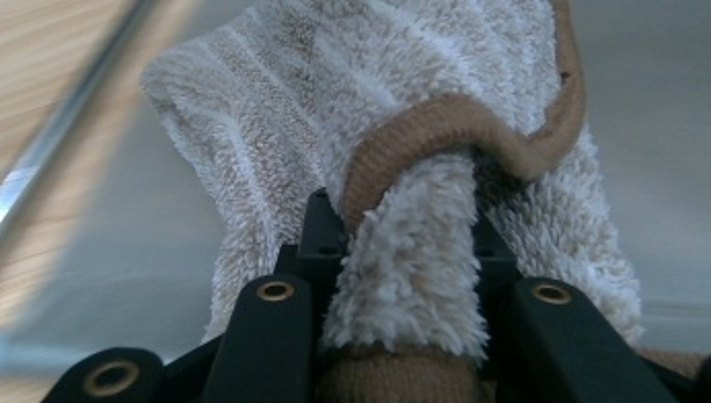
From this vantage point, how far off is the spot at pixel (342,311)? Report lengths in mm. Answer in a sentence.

The spot at pixel (342,311) appears at a camera distance of 68 mm.

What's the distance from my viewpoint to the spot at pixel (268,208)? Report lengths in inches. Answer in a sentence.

Measured from the camera, the spot at pixel (268,208) is 4.3 in away.

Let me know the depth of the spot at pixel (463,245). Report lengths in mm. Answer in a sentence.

The range from the camera to the spot at pixel (463,245) is 70 mm.

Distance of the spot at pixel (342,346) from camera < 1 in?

no

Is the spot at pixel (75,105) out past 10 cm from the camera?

yes

